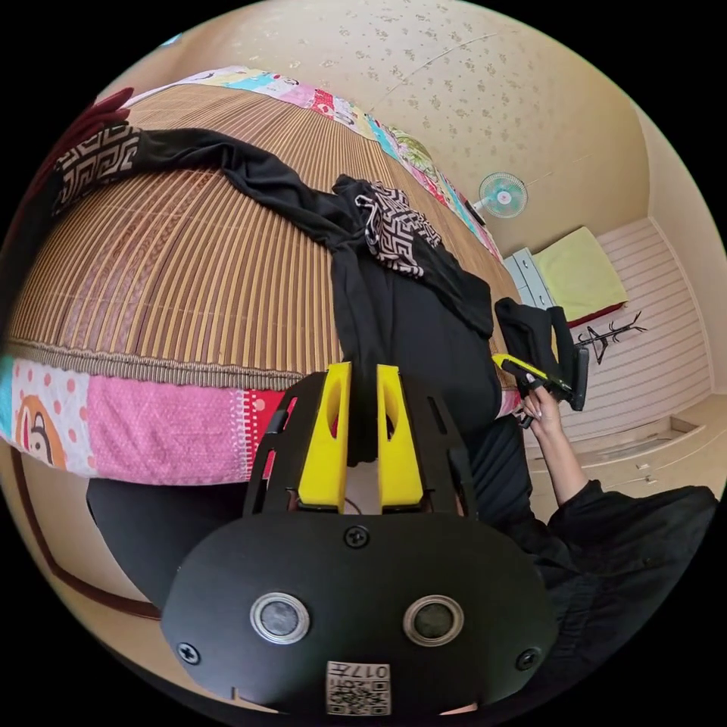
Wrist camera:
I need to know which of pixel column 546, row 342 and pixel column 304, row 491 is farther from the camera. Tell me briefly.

That would be pixel column 546, row 342.

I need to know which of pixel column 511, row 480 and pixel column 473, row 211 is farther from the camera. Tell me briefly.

That would be pixel column 473, row 211.

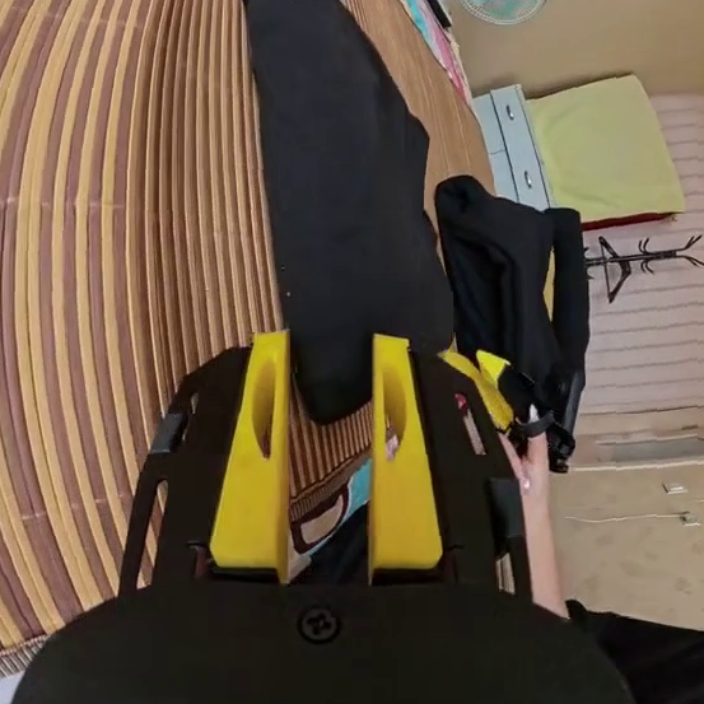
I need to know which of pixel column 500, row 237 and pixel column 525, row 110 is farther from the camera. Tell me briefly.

That would be pixel column 525, row 110.

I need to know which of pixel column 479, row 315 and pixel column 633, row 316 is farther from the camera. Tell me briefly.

That would be pixel column 633, row 316.

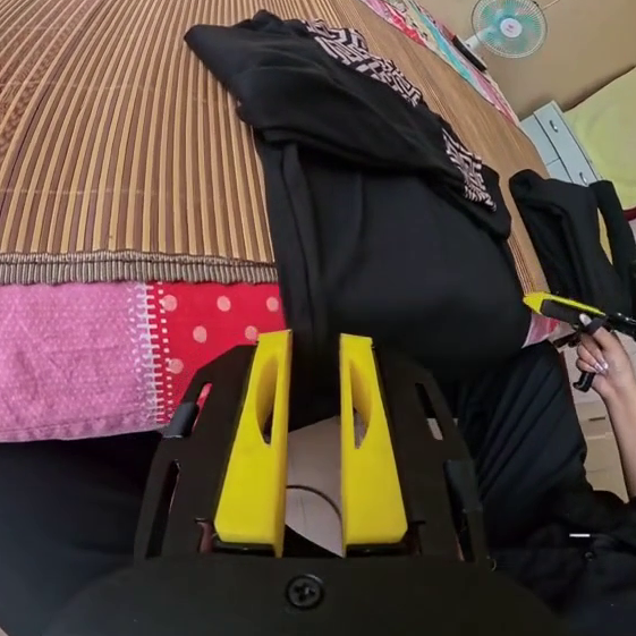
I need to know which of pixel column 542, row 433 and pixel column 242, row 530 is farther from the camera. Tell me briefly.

That would be pixel column 542, row 433.

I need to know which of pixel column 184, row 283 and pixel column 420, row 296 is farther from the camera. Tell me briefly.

That would be pixel column 420, row 296.

